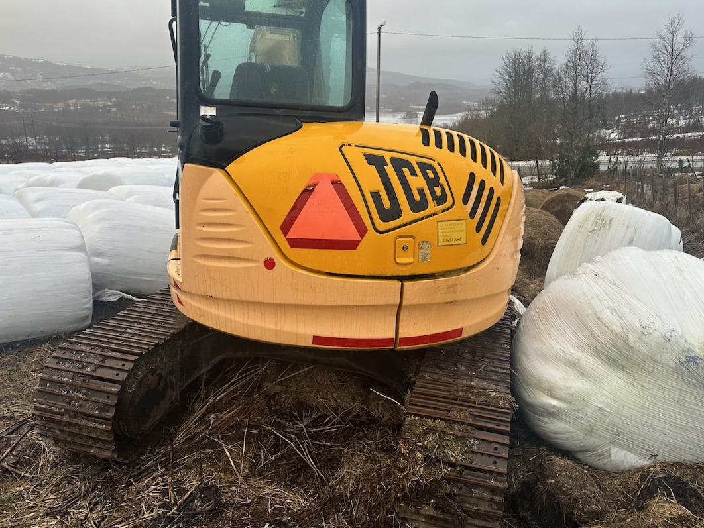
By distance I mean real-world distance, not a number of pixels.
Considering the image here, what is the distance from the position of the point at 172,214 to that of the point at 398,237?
4.15m

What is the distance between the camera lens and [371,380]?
3.19 metres

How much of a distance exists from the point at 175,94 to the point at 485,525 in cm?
269

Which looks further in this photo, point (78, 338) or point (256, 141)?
point (78, 338)

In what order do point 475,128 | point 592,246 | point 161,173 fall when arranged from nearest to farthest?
1. point 592,246
2. point 161,173
3. point 475,128

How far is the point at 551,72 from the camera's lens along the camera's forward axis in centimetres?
4292

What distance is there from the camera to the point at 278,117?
280 cm

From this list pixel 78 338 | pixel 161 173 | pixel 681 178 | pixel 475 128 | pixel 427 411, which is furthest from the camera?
pixel 475 128

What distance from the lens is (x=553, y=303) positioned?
3116 mm

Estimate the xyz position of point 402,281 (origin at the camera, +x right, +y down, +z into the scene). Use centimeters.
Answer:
(22, 8, 243)

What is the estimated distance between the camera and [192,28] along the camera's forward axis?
273cm

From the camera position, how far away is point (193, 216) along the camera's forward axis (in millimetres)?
2511

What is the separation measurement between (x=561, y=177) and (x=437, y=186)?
20.3 m

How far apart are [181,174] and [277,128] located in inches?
21.1

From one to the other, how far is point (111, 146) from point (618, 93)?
186 feet

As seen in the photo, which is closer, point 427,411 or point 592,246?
point 427,411

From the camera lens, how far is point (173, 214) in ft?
19.4

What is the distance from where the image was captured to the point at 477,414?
2.33 m

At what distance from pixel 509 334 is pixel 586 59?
95.5 ft

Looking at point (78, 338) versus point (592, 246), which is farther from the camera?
point (592, 246)

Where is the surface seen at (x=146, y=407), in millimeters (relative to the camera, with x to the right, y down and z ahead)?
(-1076, 750, 2894)

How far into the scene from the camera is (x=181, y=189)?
2.59m

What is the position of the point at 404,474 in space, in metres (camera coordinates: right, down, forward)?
(0.21, 0.83, 2.21)
